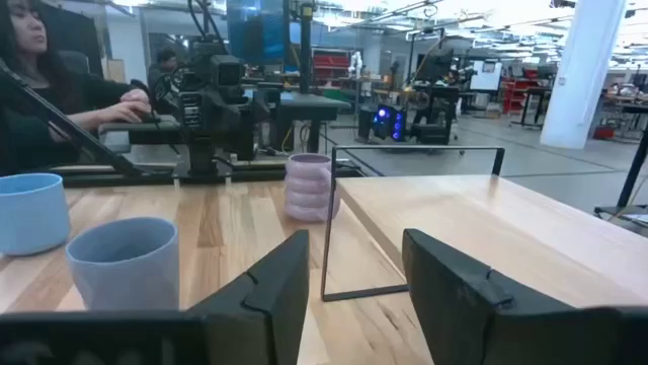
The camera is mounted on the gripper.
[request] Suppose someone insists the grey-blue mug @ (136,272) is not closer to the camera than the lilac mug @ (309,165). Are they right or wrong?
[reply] wrong
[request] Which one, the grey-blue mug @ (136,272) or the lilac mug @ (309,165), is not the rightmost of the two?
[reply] the grey-blue mug
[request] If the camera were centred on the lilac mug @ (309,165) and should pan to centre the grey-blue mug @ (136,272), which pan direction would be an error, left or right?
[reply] right
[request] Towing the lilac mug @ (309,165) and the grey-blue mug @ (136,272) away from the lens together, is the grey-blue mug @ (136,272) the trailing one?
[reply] yes
